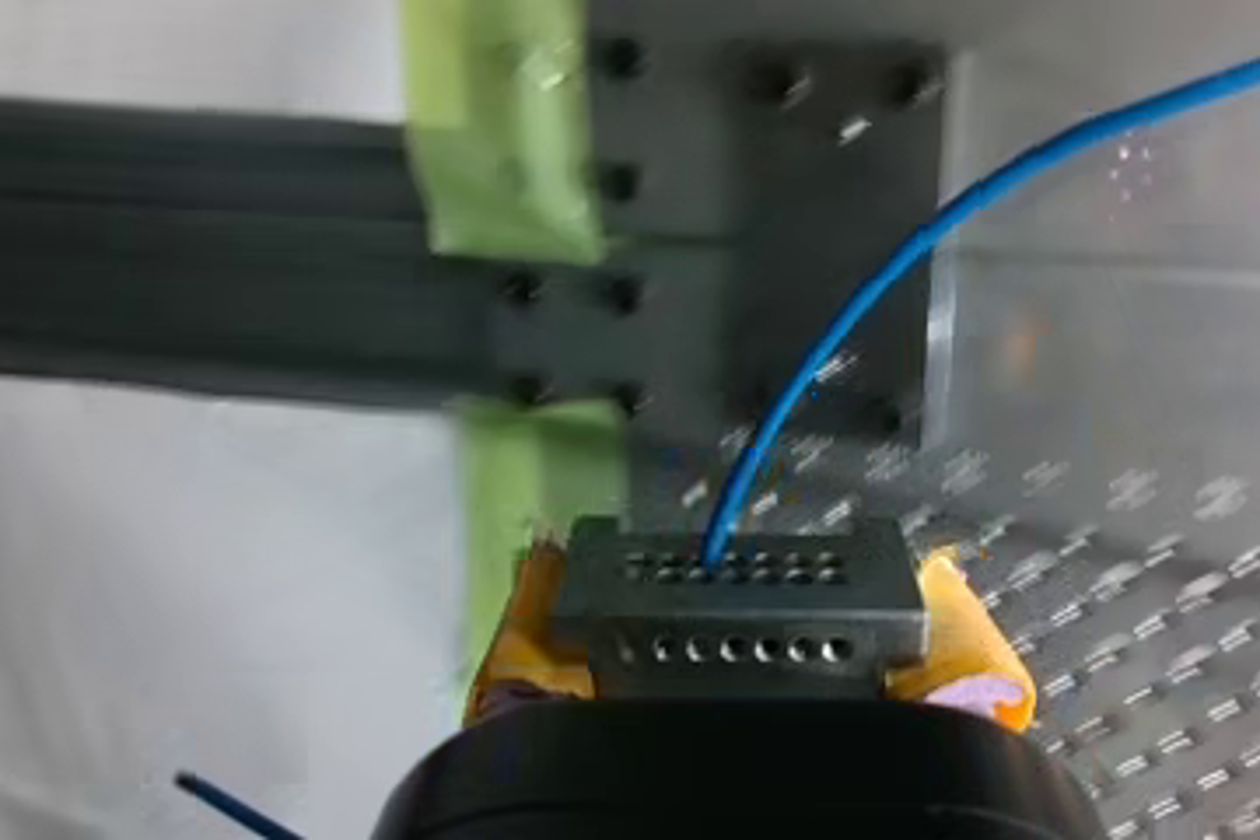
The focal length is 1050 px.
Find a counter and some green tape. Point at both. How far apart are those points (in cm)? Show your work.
Counter: pixel (1198, 526), depth ≈ 25.8 cm
Green tape: pixel (498, 134), depth ≈ 27.6 cm
Offset across the image ≈ 20.2 cm
Depth offset = 27.6 - 25.8 = 1.8 cm
Distance = sqrt(offset across the image^2 + depth offset^2) = sqrt(20.2^2 + 1.8^2) = 20.3 cm
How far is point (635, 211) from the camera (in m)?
0.277
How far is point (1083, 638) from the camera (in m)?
0.273
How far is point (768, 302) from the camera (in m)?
0.271
